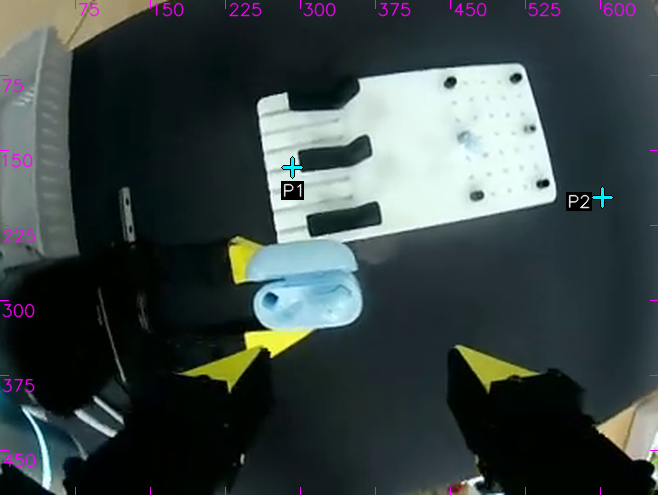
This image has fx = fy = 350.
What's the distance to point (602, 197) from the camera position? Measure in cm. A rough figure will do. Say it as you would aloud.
Thirty-one centimetres
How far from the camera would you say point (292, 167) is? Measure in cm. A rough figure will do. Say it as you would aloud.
Thirty-three centimetres
